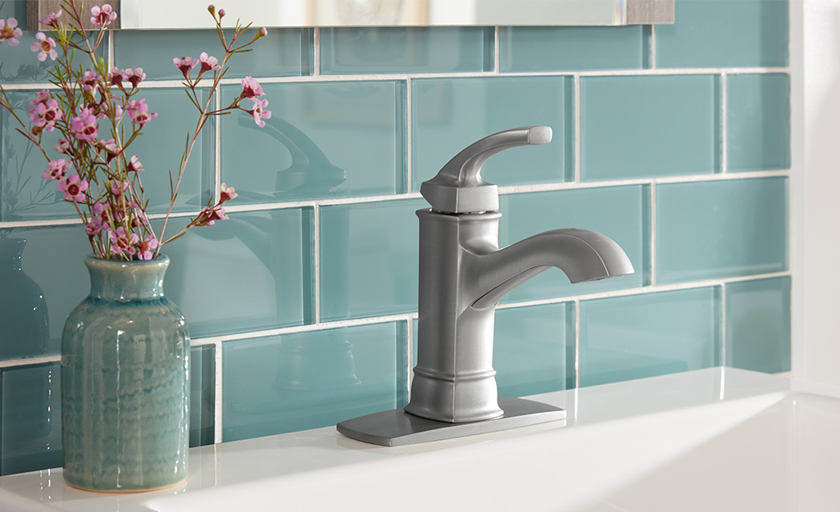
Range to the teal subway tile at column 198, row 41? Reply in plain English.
95.8cm, roughly.
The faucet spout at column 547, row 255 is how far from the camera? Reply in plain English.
Maybe 92.6cm.
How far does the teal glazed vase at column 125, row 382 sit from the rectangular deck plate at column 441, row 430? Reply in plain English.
21.7cm
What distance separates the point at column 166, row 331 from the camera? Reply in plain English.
About 86.0cm from the camera.
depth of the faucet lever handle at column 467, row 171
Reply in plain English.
It's about 96.7cm away.
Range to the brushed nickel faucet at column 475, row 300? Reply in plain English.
Looks like 97.3cm.
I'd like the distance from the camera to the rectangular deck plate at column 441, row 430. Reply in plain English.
Maybe 96.6cm.
